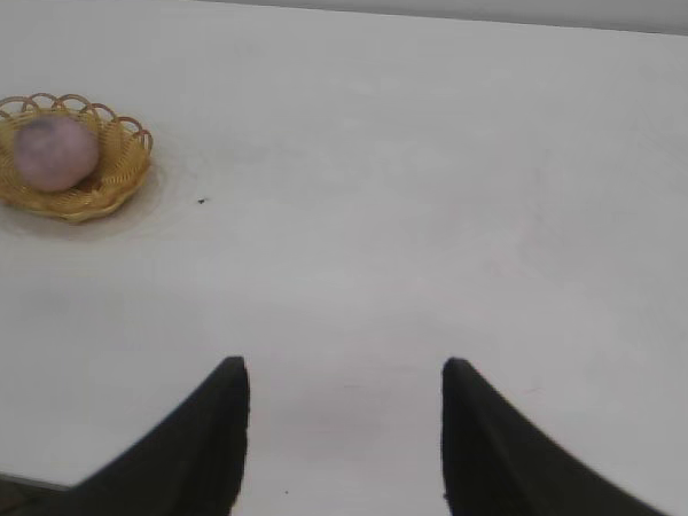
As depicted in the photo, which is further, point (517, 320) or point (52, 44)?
point (52, 44)

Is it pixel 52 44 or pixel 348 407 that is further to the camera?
pixel 52 44

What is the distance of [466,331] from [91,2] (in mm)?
578

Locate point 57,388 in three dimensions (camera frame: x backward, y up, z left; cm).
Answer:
(-37.1, -8.1, 17.7)

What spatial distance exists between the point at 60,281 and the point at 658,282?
0.421 m

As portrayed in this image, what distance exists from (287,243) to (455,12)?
39.5cm

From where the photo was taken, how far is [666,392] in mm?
360

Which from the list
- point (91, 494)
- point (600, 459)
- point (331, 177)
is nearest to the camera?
point (91, 494)

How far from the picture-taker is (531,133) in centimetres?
51.7

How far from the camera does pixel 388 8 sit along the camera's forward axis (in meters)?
0.682

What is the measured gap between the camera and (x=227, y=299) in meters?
0.410

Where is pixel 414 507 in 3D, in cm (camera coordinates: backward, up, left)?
(-32.0, -13.4, -3.8)

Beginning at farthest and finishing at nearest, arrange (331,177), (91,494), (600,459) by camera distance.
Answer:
(331,177), (600,459), (91,494)

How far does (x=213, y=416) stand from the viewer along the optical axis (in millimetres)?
95

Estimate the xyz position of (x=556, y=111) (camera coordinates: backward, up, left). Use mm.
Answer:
(-535, 133, -194)

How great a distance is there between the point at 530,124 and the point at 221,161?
0.899 ft

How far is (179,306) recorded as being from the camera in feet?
1.337

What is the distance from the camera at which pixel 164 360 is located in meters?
0.381

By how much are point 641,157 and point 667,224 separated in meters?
0.076

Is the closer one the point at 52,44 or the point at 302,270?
the point at 302,270

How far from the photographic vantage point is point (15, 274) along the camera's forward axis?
0.428 metres

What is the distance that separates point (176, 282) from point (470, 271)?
0.690ft

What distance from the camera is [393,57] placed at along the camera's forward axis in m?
0.593
